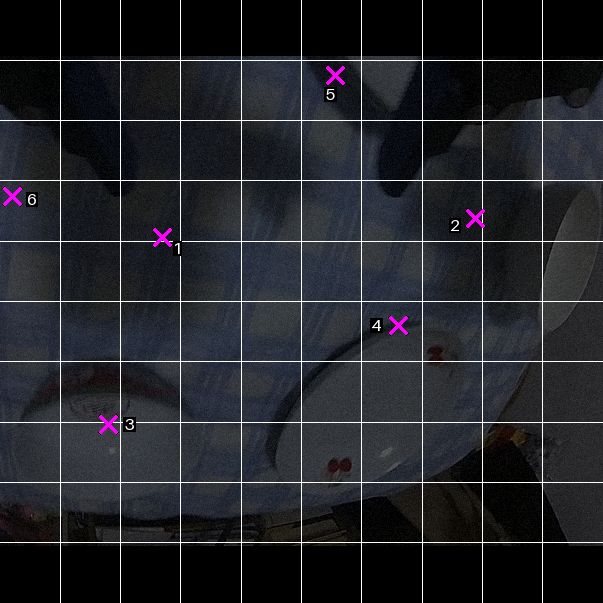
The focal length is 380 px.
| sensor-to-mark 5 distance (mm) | 190 |
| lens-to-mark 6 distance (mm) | 144 |
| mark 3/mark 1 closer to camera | mark 1 |
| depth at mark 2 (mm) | 275 |
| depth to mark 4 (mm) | 291 |
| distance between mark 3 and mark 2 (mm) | 316 |
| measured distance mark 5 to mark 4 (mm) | 188 |
